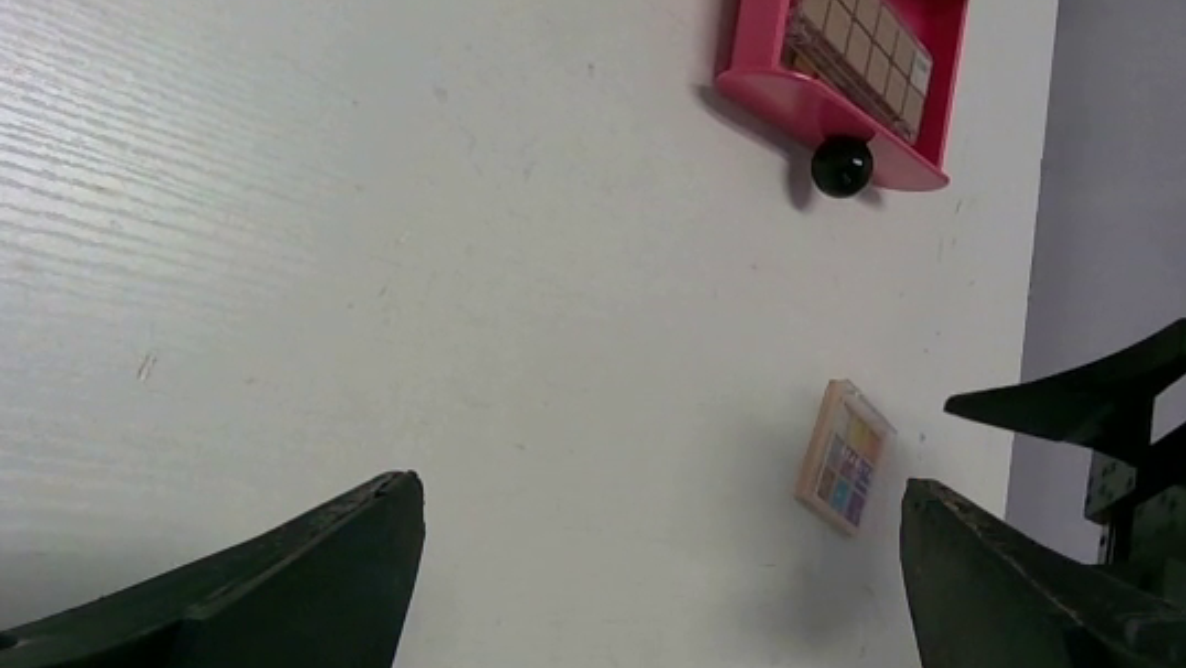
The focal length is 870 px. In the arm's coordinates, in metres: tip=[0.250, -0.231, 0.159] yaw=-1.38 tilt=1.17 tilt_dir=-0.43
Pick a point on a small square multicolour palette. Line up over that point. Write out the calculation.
Small square multicolour palette: at (849, 433)
Where the gripper would land: (245, 445)
Error right in the image ≈ 0.332 m
Error up in the image ≈ -0.018 m
Image right, in the arm's axes = (cos(yaw), sin(yaw)) = (cos(-1.38), sin(-1.38)) = (0.190, -0.982)
Image up, in the arm's axes = (-sin(yaw), cos(yaw)) = (0.982, 0.190)
Move = error right × image right + error up × image up = 0.332 × (0.190, -0.982) + (-0.018) × (0.982, 0.190) = (0.045, -0.329) m
Target = tip + move = (0.250, -0.231) + (0.045, -0.329) = (0.295, -0.560) m
Length of the move = √(0.045² + (-0.329)²) = 0.332 m
Lined up to begin with (within 0.02 m)? 0.332 ≥ 0.02, so no
